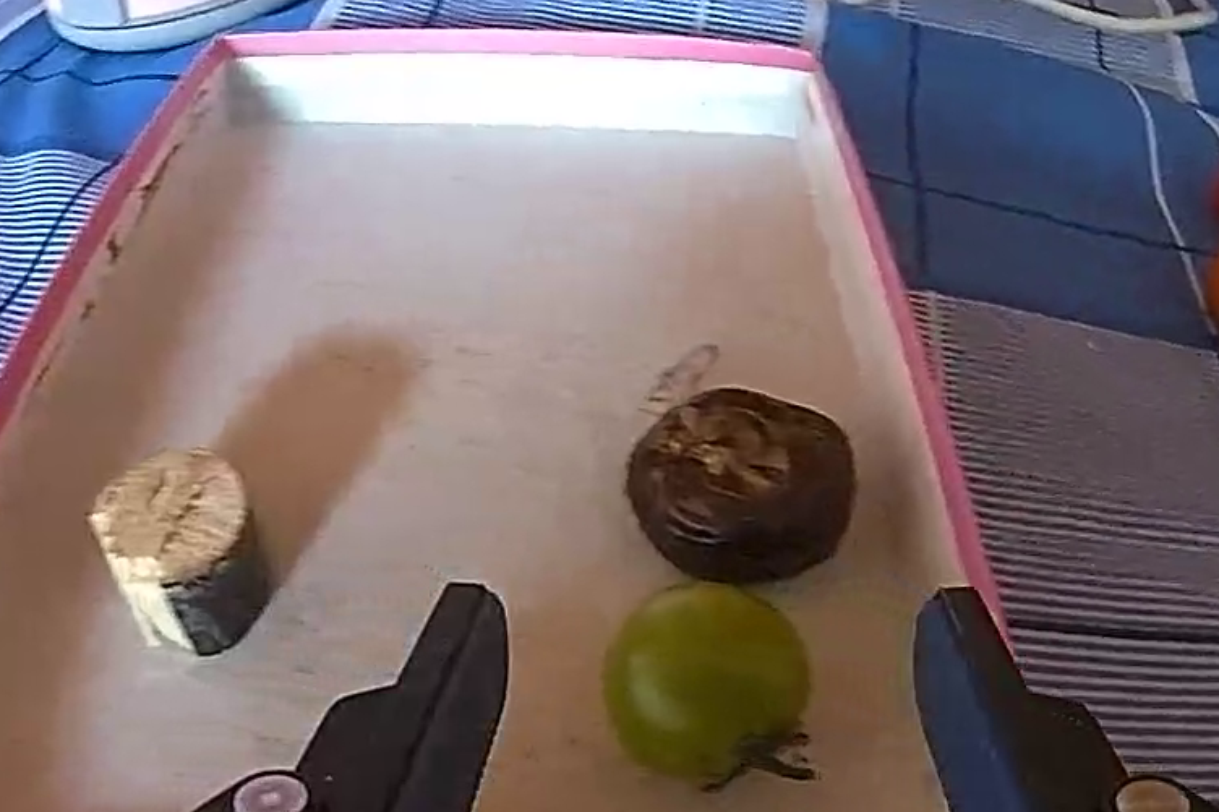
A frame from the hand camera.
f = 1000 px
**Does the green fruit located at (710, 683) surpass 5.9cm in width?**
No

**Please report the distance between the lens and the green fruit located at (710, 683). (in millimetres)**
Close to 142mm.

